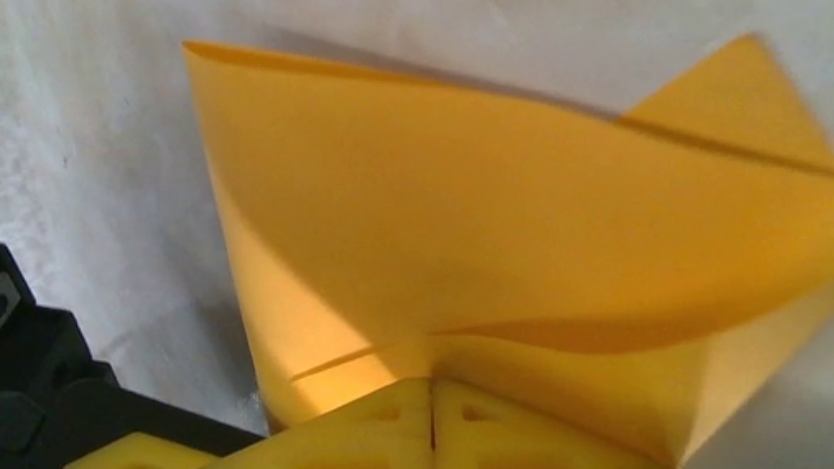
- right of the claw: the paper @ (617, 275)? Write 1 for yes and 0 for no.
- 1
